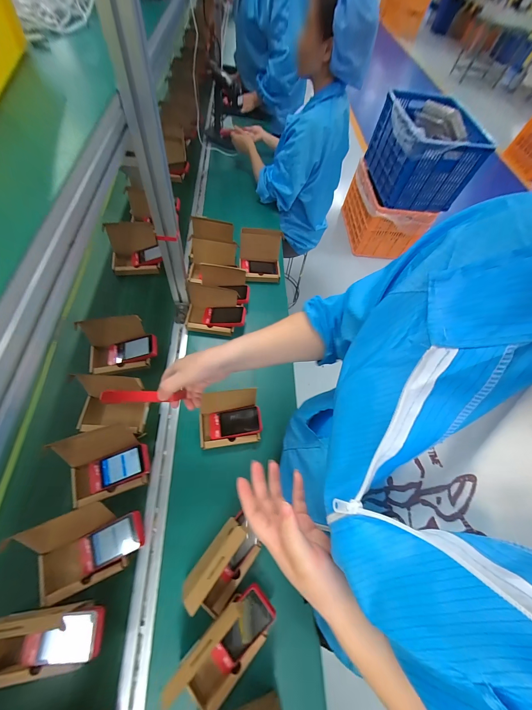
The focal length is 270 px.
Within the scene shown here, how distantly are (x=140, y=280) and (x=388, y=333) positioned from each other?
2.910ft

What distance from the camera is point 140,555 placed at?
1.739 feet

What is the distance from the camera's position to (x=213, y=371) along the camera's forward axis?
0.41 metres

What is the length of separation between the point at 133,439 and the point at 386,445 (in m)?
0.55

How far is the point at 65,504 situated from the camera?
1.689 ft

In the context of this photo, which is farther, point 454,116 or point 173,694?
point 454,116

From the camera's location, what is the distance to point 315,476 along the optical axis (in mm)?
384

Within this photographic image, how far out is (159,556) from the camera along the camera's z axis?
53.0 cm

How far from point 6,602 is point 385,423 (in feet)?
2.39

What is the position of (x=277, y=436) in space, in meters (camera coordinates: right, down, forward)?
(0.027, 0.199, 0.651)

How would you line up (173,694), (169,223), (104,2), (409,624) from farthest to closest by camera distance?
(169,223), (104,2), (173,694), (409,624)

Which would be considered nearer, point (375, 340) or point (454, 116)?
point (375, 340)

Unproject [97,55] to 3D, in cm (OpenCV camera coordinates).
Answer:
(-43.9, -78.1, 69.7)

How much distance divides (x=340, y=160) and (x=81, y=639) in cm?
157.6

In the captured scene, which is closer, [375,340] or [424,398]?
[424,398]

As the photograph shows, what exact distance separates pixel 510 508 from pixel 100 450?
2.112 ft

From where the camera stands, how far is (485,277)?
0.635ft

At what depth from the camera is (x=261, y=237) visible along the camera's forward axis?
2.887ft

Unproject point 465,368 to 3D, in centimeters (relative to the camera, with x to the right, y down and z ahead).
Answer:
(13.2, 0.9, 17.6)

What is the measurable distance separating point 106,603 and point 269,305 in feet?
2.52

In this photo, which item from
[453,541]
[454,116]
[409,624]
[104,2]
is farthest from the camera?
[454,116]

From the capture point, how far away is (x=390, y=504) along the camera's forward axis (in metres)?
0.23

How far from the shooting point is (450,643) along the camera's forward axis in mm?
169
